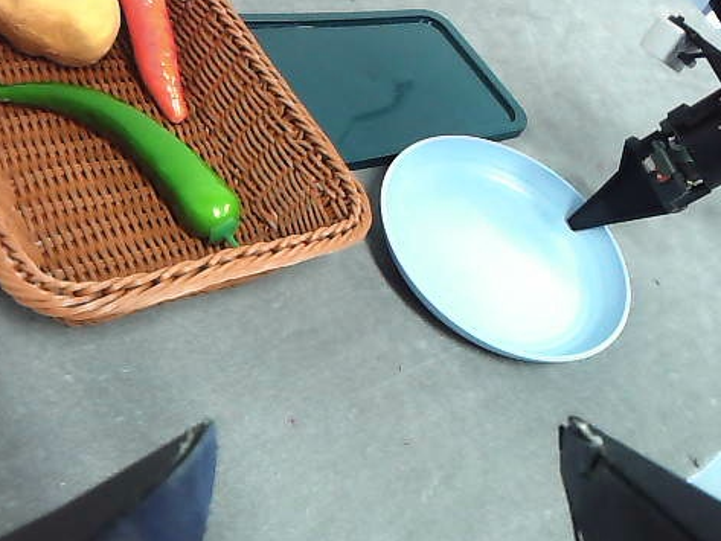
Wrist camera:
<question>Is the pepper near (162,153) to be moved right or left in the image to line up with the gripper, which stays still?
Options: right | left</question>
<answer>right</answer>
<question>to line up with the carrot near (144,20), should the gripper go left or right?
Options: right | left</question>
<answer>left</answer>
<question>To bring the wicker basket near (182,264) into line with the stationary gripper, toward which side of the picture should it be moved?
Options: right | left</question>
<answer>right</answer>
<question>Measured from the carrot near (144,20), is the wicker basket near (182,264) up or down in the camera frame?
Options: down | up</question>
<answer>down</answer>
<question>Assuming the pepper near (162,153) stays put, should the carrot near (144,20) be carried down or up in the picture to reach it?
Options: down | up</question>
<answer>down</answer>
<question>If we drive the gripper forward 20 centimeters, do the fingertips stop short of the point where they'd be even with the carrot near (144,20)?
Options: No | Yes</question>
<answer>Yes</answer>
